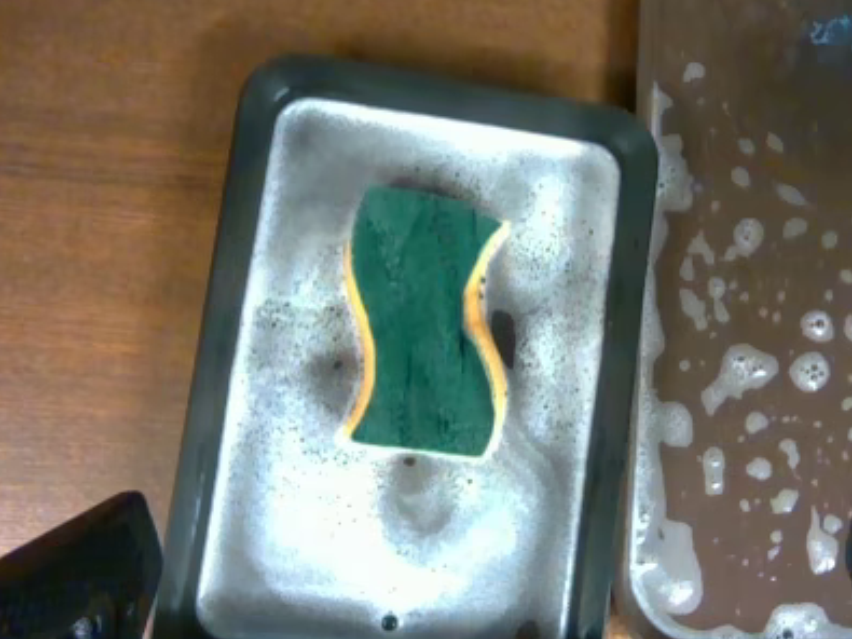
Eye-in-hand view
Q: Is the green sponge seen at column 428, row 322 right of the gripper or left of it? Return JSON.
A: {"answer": "left"}
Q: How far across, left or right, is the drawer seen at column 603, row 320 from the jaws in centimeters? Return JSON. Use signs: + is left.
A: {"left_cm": null}
